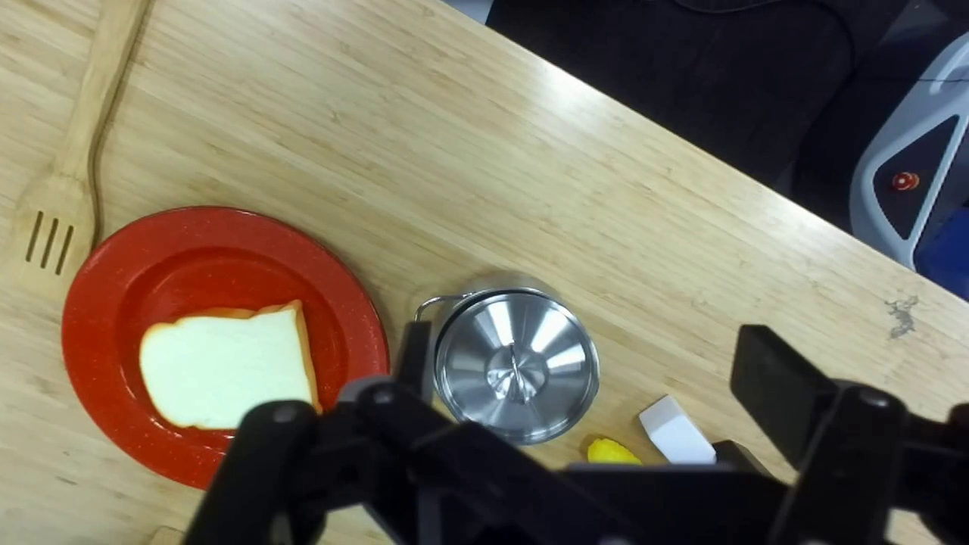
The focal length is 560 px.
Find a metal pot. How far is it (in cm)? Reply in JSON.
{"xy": [512, 353], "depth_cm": 40.9}
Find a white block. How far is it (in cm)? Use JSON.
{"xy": [677, 437], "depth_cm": 47.6}
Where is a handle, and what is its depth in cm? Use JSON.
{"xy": [112, 25], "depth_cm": 38.8}
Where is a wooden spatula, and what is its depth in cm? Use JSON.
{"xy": [55, 213], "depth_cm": 42.9}
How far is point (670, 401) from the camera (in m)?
0.485
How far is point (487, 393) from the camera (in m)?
0.421
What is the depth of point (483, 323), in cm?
40.4
